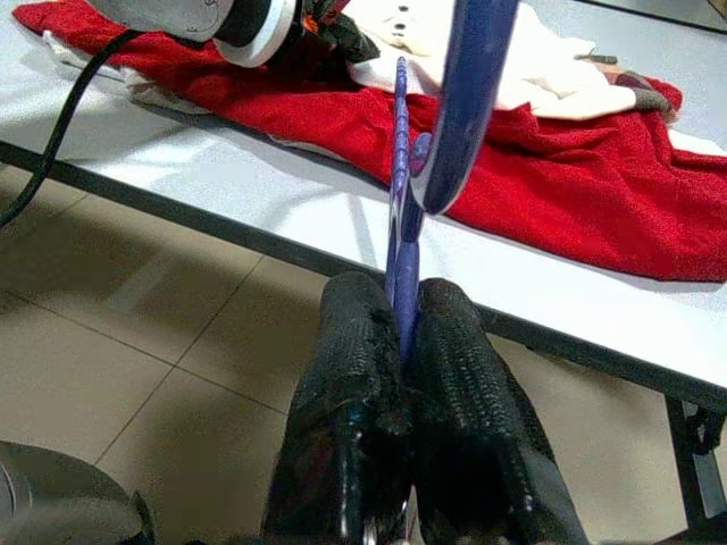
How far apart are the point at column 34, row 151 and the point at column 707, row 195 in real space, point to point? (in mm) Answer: Around 374 millimeters.
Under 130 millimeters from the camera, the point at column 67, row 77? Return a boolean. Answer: false
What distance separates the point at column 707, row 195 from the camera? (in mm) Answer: Looks like 254 millimeters.
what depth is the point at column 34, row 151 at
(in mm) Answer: The camera is 247 millimeters from the point at column 34, row 151.
